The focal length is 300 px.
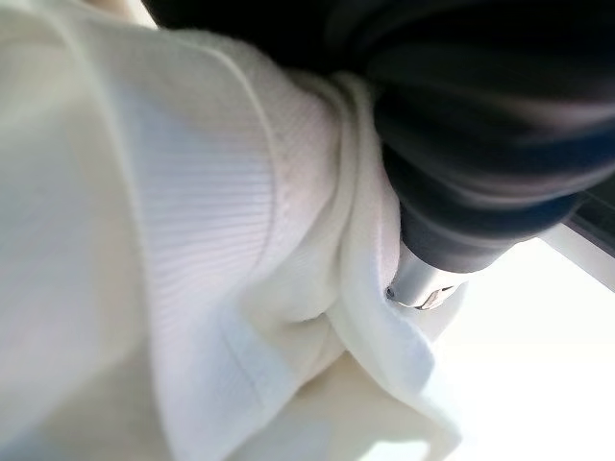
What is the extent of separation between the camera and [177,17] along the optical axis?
0.074 m

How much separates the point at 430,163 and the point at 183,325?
7.2 centimetres

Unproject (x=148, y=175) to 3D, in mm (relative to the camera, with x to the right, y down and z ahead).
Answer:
(-35, -15, 62)

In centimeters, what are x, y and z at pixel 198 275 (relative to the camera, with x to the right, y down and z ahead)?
(-3.0, 0.7, 7.5)

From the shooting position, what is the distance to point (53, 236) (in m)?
0.068

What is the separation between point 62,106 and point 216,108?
30mm

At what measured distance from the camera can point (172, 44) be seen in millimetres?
60

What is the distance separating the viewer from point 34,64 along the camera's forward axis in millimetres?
61

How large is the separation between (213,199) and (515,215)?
0.072m

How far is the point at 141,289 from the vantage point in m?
0.070

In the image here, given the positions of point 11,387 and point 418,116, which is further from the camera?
point 11,387

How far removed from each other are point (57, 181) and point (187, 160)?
2.9cm

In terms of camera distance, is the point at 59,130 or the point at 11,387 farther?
the point at 11,387

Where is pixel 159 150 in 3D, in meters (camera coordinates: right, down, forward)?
(-0.033, -0.020, 0.062)

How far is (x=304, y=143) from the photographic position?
0.235 feet

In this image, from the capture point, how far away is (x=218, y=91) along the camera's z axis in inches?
2.59

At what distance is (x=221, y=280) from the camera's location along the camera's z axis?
0.081 meters

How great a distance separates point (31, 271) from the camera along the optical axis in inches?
2.54

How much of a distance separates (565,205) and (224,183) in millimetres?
83

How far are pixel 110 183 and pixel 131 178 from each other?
1.1cm
